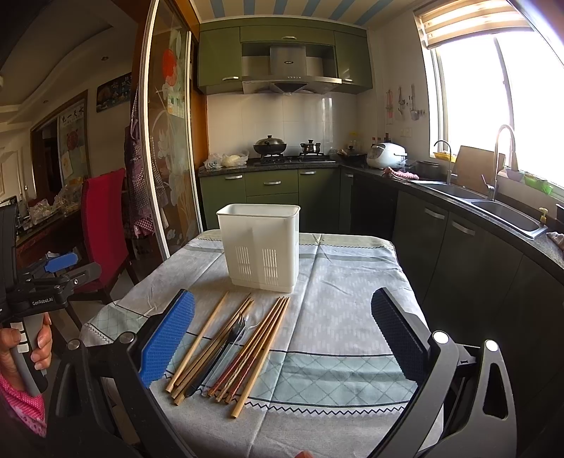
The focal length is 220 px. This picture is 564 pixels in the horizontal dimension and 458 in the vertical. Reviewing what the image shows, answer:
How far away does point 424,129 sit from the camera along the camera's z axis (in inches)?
51.51

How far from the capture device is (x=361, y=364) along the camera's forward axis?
245 mm

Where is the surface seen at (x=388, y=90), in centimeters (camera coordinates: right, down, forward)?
(105.3, -139.0, 159.1)

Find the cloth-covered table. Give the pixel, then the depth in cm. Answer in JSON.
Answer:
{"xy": [345, 303], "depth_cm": 36.8}

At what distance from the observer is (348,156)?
6.191 feet

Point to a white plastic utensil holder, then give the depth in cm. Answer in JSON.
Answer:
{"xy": [260, 246], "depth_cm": 37.5}

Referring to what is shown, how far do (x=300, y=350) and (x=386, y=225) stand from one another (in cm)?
115.1

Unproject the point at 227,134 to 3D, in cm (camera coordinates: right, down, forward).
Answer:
(-56.4, -106.1, 212.3)

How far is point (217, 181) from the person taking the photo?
180.0 centimetres

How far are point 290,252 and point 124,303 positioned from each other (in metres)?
0.37

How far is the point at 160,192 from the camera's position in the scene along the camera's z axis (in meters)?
1.04

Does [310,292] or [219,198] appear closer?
[310,292]

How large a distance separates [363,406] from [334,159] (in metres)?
2.10

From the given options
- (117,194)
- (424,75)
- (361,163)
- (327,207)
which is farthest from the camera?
(327,207)

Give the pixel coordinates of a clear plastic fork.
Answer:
(252,326)

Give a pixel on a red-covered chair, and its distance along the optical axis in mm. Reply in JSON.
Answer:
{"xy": [102, 226], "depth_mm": 854}

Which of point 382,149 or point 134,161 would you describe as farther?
point 382,149

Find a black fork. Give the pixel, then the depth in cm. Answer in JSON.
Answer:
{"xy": [233, 338], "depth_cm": 30.3}

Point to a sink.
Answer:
(503,211)

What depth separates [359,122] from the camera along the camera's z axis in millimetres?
2169

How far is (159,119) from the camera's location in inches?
38.42

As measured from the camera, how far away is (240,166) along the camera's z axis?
189.9cm

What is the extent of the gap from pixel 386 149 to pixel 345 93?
1.19m
